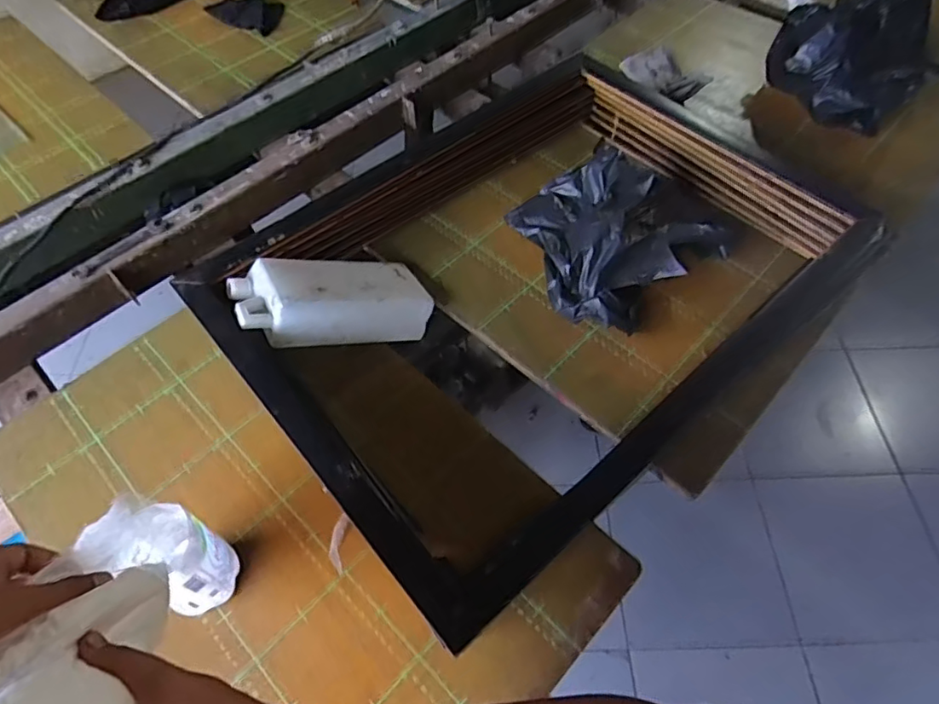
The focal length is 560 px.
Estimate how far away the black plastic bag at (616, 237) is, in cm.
69.8
